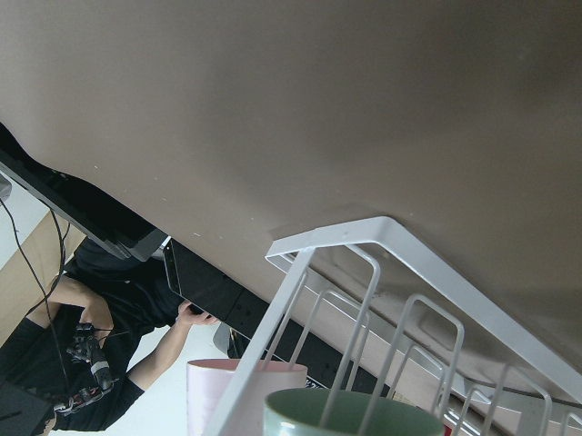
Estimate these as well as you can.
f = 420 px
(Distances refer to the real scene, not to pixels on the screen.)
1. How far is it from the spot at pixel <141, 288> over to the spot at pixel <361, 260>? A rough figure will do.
133 centimeters
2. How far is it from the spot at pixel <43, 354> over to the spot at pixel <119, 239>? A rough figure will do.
112 centimeters
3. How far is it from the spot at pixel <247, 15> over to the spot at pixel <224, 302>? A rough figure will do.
40 centimeters
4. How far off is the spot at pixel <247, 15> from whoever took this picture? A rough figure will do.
13 centimeters
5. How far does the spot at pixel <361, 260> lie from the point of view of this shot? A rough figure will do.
25 centimeters
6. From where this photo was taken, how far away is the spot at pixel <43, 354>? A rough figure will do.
134 centimeters
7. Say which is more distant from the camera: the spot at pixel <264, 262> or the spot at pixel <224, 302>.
The spot at pixel <224, 302>
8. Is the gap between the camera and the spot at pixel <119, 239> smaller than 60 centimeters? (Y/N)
Y
